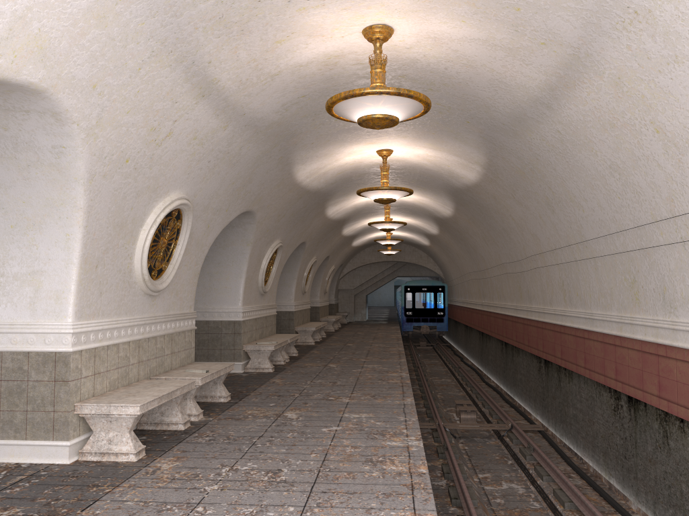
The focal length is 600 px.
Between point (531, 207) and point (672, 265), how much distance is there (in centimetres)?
384

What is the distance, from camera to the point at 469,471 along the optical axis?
8774 mm

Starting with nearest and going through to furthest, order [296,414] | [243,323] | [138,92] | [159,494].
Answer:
[159,494]
[138,92]
[296,414]
[243,323]

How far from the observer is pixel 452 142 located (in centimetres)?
927

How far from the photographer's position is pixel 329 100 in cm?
549

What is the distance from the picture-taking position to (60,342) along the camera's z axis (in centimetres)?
529

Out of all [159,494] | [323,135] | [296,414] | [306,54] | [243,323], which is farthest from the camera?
[243,323]

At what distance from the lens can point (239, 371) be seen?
11.2 meters

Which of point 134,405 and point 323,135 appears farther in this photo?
point 323,135

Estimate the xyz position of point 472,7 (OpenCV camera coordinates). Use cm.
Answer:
(108, -213, 506)

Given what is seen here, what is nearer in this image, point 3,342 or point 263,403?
point 3,342

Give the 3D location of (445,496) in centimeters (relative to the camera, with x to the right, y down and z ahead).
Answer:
(124, 295, 736)

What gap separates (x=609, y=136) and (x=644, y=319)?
2.11 m

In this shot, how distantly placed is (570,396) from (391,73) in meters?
5.99

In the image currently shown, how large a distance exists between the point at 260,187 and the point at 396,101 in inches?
174

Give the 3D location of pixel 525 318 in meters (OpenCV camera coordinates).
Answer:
(3.71, 1.23, 12.20)

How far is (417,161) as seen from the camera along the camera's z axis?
11194 mm

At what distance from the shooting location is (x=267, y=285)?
43.1 ft

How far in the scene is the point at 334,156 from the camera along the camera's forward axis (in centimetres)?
1034

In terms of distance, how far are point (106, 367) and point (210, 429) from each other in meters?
1.33

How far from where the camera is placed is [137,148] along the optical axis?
5.50 meters

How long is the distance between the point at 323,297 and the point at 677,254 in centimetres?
1961
